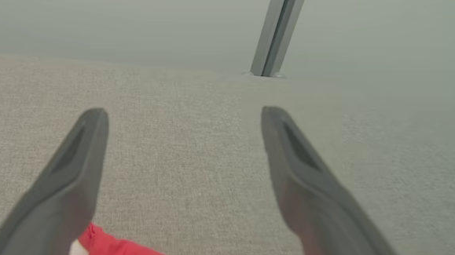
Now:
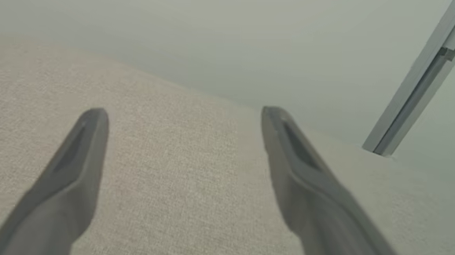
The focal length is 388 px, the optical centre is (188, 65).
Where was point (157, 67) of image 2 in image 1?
[16, 40]
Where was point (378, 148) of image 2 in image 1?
[266, 66]
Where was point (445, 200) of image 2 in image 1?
[315, 100]
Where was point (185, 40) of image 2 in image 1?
[38, 3]
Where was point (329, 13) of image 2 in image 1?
out of view
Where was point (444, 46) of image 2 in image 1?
out of view
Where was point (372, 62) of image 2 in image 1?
out of view
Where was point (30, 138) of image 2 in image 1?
out of view
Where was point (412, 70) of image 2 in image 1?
out of view
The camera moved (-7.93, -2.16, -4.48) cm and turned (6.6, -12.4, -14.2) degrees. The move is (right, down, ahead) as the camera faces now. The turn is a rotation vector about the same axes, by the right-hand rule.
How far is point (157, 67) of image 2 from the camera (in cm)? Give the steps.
Same point in image 1: (16, 40)
Lens distortion: small
Without the rotation = (16, 40) rotated by (-6.6, 12.4, 14.2) degrees = (114, 56)
Parallax in x = 114 - 157 = -43 px
Pixels from centre = 114 - 188 = -74 px
Depth = (focal length * move right - pixels from centre * move ahead) / parallax = (388 * (-7.93) - (-74) * (-4.48)) / (-43) = (-3076.84 - 331.52) / (-43) = -3408.36 / (-43) = 79.3 cm
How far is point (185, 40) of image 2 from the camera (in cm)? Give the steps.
Same point in image 1: (38, 3)
Lens distortion: small
Without the rotation = (38, 3) rotated by (-6.6, 12.4, 14.2) degrees = (142, 27)
Parallax in x = 142 - 185 = -43 px
Pixels from centre = 142 - 188 = -46 px
Depth = (focal length * move right - pixels from centre * move ahead) / parallax = (388 * (-7.93) - (-46) * (-4.48)) / (-43) = (-3076.84 - 206.08) / (-43) = -3282.92 / (-43) = 76.3 cm
